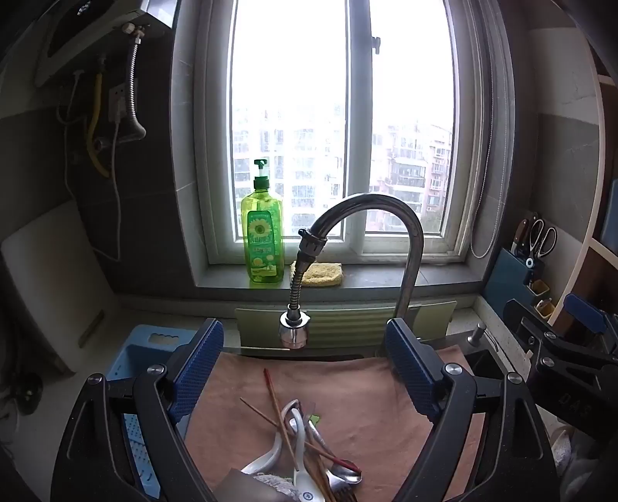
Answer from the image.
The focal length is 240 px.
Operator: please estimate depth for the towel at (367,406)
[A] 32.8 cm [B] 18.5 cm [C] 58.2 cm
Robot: [A] 32.8 cm
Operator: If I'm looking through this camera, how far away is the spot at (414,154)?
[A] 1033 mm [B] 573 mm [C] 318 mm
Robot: [B] 573 mm
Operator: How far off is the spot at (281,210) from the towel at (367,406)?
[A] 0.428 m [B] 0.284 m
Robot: [A] 0.428 m
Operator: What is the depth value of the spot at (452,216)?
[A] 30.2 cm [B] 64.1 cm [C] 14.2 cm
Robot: [B] 64.1 cm
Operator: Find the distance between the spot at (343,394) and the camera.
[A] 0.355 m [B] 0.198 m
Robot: [A] 0.355 m
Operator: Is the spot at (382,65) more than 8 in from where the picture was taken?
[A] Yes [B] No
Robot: [A] Yes
